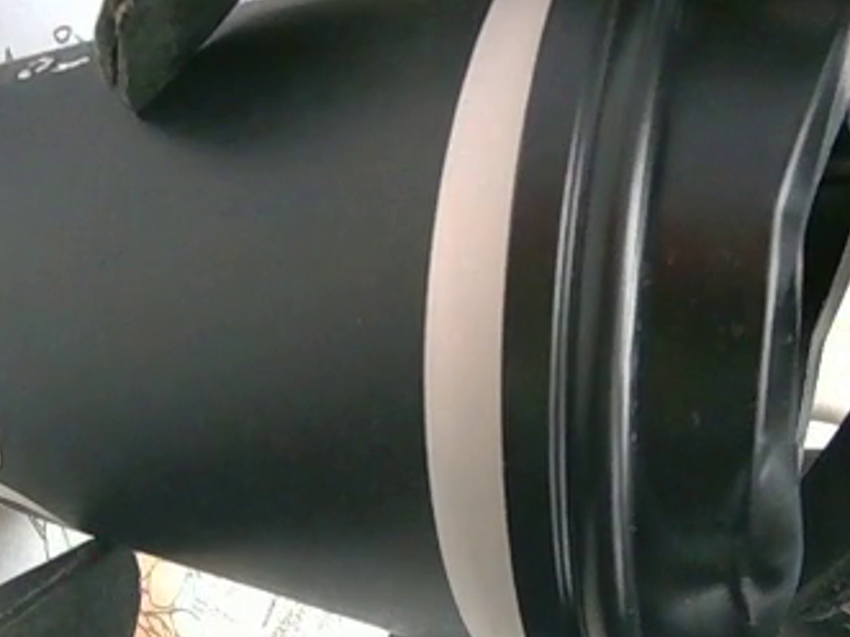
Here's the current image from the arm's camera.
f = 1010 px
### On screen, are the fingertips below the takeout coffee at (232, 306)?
yes

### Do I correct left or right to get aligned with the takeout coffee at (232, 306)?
left

